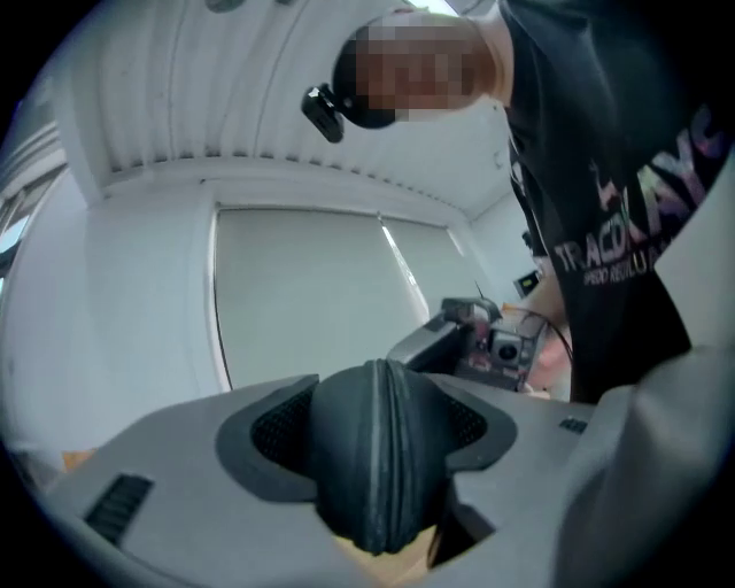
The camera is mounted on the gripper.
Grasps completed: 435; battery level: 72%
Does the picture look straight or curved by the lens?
Curved, with dark corners like a fisheye
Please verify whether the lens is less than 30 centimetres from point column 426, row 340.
yep
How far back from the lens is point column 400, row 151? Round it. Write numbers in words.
one hundred sixty-five centimetres
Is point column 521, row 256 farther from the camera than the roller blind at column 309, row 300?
yep
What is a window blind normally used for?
Blocking light and giving privacy
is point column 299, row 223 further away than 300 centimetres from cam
nope
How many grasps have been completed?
435 grasps have been completed.
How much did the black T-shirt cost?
The photo can't show what the T-shirt cost.
